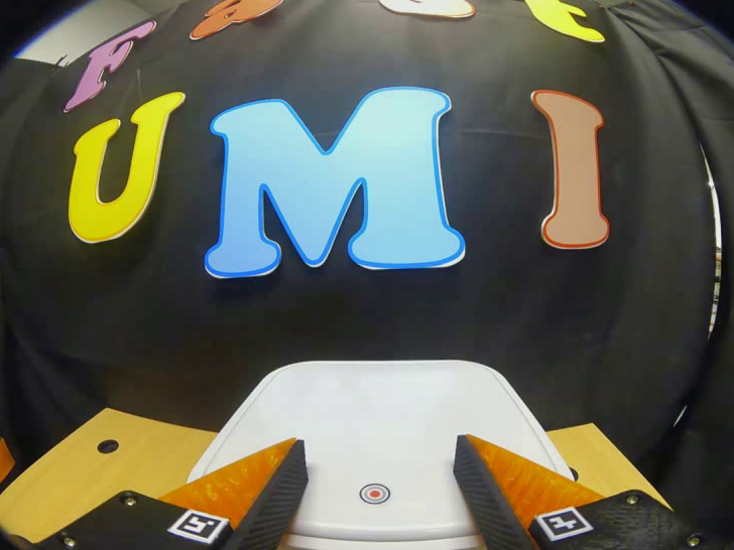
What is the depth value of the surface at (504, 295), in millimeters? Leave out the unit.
433
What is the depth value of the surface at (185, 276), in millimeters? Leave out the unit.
434
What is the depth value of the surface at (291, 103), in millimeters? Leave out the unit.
404
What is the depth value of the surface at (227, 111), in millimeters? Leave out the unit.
401
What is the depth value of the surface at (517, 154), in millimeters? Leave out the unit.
399
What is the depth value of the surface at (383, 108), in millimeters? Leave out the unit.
395
